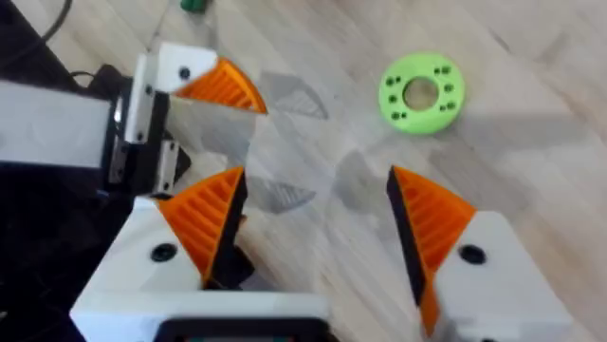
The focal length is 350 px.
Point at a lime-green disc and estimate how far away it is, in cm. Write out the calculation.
Location: (429, 66)
Endpoints: (378, 93), (464, 93)
Apparent size = 464 - 378 = 86 px
Physical size ≈ 8.8 cm
Depth = focal length · physical size / apparent size = 350 · 8.8 / 86 = 35.8 cm
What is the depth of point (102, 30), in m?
0.523
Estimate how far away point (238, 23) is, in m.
0.452
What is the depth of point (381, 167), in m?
0.415
